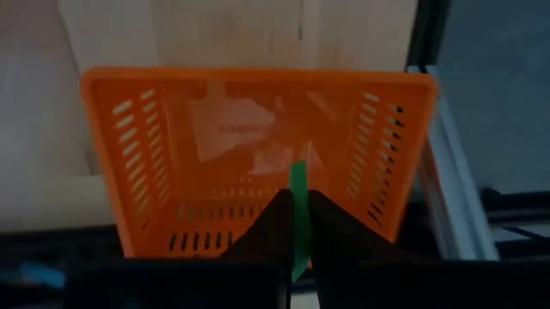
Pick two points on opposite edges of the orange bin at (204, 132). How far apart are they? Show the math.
Actual span ≈ 14.9 cm
Edge pixels: (101, 162), (417, 162)
Span in the image = 417 − 101 = 316 px
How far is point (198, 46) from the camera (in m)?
0.160
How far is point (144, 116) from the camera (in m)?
0.150
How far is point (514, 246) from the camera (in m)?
0.248
